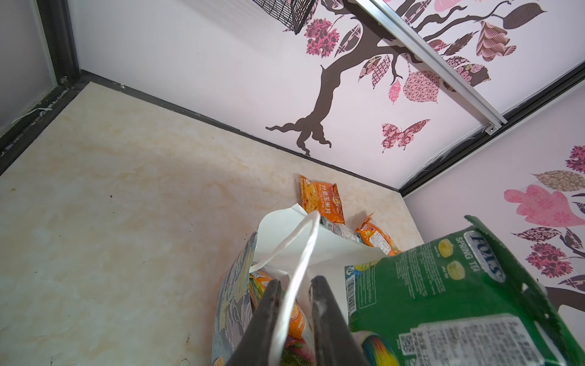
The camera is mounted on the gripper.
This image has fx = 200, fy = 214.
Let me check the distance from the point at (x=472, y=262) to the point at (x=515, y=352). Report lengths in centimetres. 4.9
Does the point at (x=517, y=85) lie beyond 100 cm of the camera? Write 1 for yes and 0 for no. 0
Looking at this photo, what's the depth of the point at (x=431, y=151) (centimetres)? 85.7
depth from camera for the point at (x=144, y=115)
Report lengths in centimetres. 47.2
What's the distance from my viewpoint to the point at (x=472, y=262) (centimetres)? 15.0
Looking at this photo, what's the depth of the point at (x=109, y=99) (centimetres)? 44.7
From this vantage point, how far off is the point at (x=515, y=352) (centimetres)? 11.6
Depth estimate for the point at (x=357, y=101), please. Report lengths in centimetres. 63.9
